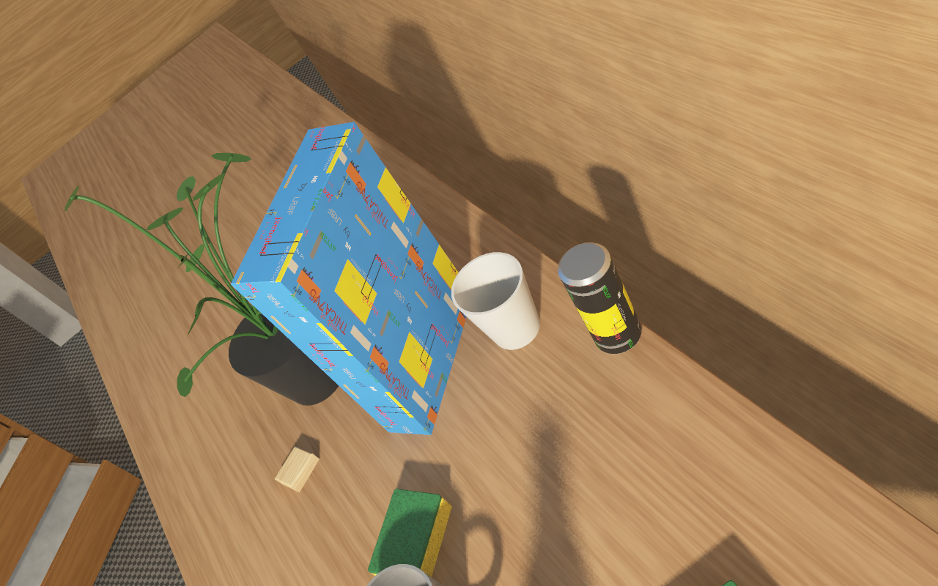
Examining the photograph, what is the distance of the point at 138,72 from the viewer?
114.84 inches

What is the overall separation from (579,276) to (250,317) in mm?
387

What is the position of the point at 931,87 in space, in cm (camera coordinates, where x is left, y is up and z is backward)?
(-28.6, 12.7, -47.6)

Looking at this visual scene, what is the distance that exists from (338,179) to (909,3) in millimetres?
477

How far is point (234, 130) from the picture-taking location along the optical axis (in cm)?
146.9

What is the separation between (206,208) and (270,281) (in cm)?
75.8

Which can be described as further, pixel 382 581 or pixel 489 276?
pixel 489 276

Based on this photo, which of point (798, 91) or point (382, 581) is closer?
point (798, 91)

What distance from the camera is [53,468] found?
1979mm

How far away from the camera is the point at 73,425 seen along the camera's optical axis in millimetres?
2385

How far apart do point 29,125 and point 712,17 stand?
290.2 cm

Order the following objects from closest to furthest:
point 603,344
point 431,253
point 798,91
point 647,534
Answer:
point 798,91 < point 647,534 < point 603,344 < point 431,253

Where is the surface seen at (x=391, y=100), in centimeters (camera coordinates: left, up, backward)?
(16.2, 40.4, -161.6)

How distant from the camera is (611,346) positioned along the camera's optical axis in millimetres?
813

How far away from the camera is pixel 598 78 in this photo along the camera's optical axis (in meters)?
0.815

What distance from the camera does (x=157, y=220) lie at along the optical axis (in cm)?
82.4

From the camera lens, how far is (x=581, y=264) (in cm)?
74.3

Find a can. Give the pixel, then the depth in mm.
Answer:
(600, 297), 748 mm

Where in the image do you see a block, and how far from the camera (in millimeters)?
[297,469], 893 millimeters
